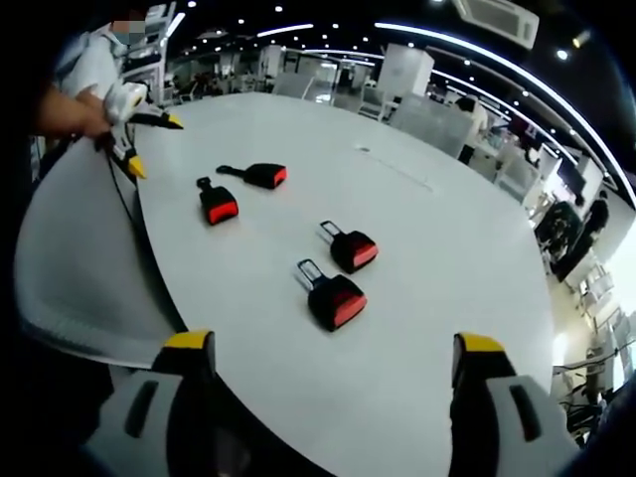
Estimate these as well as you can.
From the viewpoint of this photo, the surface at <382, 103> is 114.1 in away.
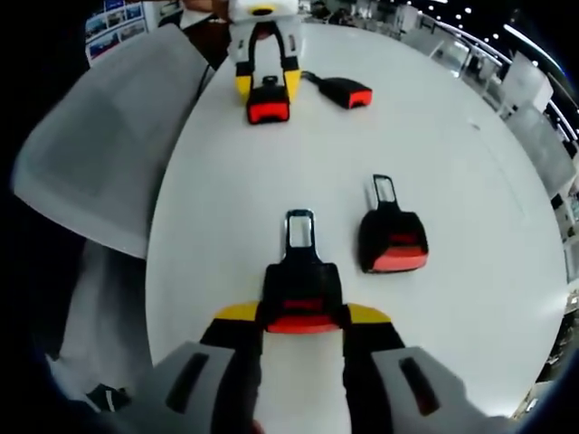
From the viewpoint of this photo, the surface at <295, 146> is 7.6 in away.
